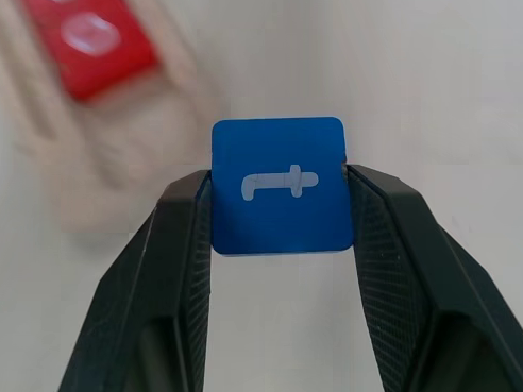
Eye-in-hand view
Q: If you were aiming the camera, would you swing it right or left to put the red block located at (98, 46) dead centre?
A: Left
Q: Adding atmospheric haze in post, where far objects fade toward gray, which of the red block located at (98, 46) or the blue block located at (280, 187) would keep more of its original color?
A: The blue block
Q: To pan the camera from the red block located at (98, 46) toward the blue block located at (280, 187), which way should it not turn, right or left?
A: Left
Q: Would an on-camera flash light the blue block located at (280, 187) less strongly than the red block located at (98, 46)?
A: No
